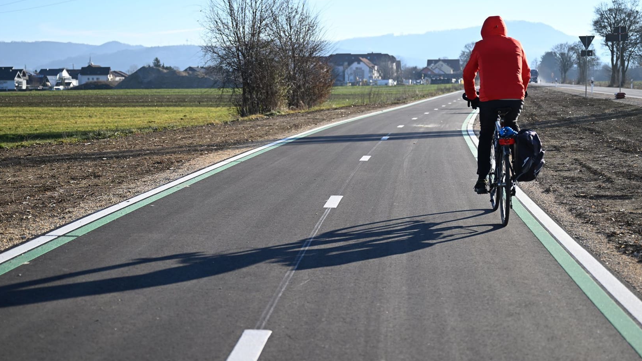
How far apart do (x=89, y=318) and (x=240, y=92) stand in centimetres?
2971

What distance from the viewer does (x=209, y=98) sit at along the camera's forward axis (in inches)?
2995

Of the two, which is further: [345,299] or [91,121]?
[91,121]

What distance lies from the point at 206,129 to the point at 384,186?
45.7ft

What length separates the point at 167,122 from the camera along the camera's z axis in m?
32.5

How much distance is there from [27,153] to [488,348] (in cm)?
1408

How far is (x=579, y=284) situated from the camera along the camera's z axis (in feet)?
16.8

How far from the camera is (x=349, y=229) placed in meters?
7.13

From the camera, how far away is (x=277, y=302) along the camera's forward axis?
472cm

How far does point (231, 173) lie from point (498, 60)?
18.1 ft

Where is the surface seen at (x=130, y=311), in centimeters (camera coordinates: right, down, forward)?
(-126, 87, 454)

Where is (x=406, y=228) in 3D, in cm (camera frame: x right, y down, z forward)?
(90, 51, 721)

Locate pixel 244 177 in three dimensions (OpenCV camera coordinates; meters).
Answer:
(-1.23, -0.05, 11.06)

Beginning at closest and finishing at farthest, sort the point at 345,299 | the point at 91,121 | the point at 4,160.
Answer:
the point at 345,299
the point at 4,160
the point at 91,121

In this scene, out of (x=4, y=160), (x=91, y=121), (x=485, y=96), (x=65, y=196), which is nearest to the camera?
(x=485, y=96)

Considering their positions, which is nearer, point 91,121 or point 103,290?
point 103,290

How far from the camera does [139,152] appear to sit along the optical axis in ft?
51.0

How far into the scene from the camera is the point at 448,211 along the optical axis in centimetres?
819

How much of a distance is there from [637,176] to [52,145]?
13947mm

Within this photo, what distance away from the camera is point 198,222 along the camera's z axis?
7.47m

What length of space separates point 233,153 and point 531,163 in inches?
349

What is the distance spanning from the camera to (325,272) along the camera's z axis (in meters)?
5.50
